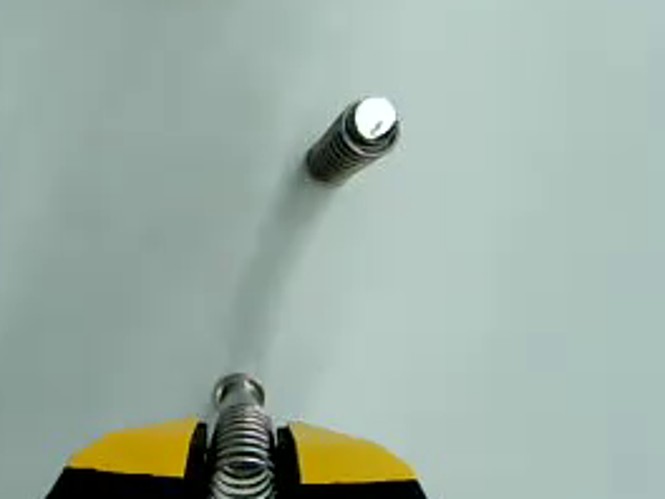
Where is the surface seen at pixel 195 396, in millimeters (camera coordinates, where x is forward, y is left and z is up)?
(175, 45, -52)

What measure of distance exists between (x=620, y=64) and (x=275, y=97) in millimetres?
168

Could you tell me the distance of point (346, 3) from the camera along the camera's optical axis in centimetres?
19.1

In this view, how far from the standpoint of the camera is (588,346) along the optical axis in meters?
0.21

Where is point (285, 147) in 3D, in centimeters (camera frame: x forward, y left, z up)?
(18.4, 1.6, 3.5)

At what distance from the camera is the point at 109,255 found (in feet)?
0.56

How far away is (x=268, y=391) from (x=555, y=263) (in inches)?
4.82

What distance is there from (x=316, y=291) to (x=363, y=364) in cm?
3.2

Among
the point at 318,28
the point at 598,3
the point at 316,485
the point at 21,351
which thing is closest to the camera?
the point at 316,485

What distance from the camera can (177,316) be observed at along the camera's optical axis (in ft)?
0.57

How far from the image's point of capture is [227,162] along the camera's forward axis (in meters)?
0.18

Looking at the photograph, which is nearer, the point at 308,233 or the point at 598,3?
the point at 308,233

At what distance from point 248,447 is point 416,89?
0.476 feet

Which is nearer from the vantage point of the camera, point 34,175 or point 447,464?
point 34,175

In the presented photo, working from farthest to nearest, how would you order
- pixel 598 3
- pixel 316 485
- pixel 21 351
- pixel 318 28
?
pixel 598 3 > pixel 318 28 > pixel 21 351 > pixel 316 485

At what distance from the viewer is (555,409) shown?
0.21 meters

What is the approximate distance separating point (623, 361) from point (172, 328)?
0.630ft

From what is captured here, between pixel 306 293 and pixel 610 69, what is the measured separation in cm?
17.4

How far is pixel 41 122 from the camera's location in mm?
165

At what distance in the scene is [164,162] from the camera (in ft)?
0.57

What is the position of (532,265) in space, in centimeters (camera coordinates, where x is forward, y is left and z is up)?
(20.4, -8.0, -0.8)

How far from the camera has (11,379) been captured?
0.529 feet

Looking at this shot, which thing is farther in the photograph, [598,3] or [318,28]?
[598,3]
